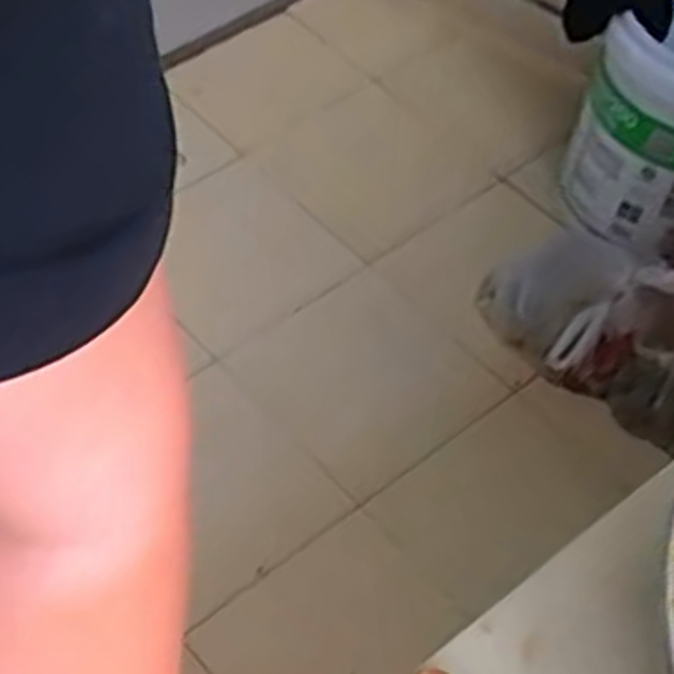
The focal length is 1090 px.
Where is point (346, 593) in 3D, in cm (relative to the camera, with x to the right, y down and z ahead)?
(1.1, 32.3, 136.2)

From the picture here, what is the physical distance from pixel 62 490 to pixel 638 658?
31.8 cm

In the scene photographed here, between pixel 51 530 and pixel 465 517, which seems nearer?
pixel 51 530

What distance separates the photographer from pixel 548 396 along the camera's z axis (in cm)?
154.9

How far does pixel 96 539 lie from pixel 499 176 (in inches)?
59.79

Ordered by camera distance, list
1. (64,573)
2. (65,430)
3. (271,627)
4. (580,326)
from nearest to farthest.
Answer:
1. (65,430)
2. (64,573)
3. (271,627)
4. (580,326)

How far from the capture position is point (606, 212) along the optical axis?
1.66 metres

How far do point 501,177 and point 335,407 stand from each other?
46.4 centimetres

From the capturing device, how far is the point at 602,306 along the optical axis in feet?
5.09

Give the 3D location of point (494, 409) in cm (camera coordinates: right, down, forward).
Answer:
(21.1, 10.2, 153.5)

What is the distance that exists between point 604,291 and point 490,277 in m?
0.16

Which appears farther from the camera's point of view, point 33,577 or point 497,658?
point 497,658

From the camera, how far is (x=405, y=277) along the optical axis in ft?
5.47

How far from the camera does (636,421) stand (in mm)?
1553

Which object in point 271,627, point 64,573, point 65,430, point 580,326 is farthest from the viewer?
point 580,326

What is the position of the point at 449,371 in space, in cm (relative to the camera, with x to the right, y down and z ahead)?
(15.4, 5.1, 157.2)

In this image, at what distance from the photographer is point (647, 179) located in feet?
5.21

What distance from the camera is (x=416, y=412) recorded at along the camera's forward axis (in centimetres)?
153.2

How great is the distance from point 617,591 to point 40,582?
30.1 cm

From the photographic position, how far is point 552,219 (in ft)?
5.58

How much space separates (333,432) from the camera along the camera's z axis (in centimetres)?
148.1

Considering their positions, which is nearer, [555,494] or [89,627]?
[89,627]

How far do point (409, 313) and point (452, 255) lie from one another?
0.12 m
